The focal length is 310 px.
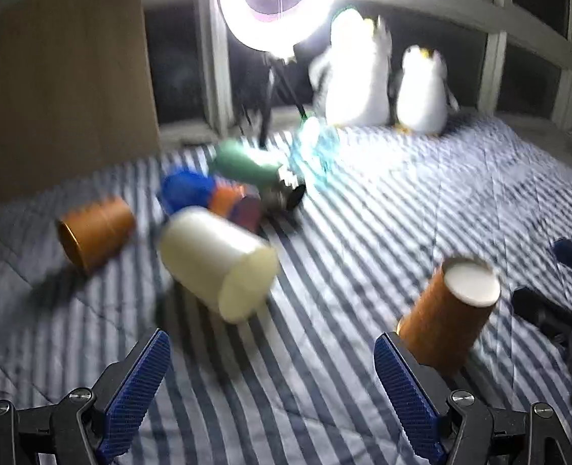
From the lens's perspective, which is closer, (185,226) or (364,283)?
(185,226)

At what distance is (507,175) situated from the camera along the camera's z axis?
20.16 inches

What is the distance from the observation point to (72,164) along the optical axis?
49.1cm

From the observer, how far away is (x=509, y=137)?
2.032 feet

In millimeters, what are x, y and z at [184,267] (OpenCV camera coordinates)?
(-91, 31, 269)

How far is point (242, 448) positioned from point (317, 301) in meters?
0.159

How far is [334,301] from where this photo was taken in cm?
30.3

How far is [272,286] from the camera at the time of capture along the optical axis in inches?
12.46

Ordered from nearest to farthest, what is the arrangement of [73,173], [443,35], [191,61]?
[73,173] < [191,61] < [443,35]

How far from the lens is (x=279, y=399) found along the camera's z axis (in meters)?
0.222

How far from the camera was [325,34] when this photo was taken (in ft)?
2.079

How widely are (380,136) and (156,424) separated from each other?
64.3 cm

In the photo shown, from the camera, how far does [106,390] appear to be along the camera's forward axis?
0.072 m

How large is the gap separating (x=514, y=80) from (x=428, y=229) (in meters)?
1.078

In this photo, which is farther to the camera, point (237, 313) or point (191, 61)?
point (191, 61)

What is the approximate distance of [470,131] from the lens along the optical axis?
654mm

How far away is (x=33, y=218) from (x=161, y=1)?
499 millimetres

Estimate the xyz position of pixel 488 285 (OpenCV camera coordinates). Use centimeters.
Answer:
(15.7, 3.9, 20.1)

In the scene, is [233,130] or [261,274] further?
[233,130]

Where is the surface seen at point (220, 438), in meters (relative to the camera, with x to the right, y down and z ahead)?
(-0.047, 0.154, 0.192)

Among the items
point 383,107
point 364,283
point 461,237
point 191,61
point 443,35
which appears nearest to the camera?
point 364,283

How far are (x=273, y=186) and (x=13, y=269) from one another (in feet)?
1.281

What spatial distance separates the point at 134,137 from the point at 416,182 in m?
0.512
